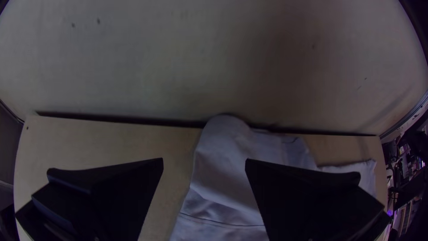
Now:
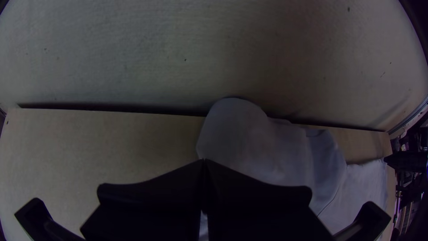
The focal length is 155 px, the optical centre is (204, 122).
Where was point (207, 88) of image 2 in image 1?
[204, 108]
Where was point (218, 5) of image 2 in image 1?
[210, 60]
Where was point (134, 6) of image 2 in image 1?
[155, 58]
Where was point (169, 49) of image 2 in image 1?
[179, 85]
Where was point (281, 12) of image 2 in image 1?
[253, 60]
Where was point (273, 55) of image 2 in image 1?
[250, 87]
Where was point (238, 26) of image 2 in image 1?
[224, 72]
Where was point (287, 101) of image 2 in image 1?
[265, 116]
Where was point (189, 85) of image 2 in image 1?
[192, 106]
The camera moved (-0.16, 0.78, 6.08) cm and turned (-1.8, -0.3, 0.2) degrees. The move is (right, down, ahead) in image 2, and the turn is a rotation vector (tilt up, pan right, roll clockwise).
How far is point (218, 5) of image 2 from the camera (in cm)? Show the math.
Same point in image 1: (210, 60)
Lens distortion: too large to triangulate
Depth: about 7.2 cm
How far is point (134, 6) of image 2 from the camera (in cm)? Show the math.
Same point in image 1: (155, 58)
Lens distortion: too large to triangulate
Depth: about 6.7 cm
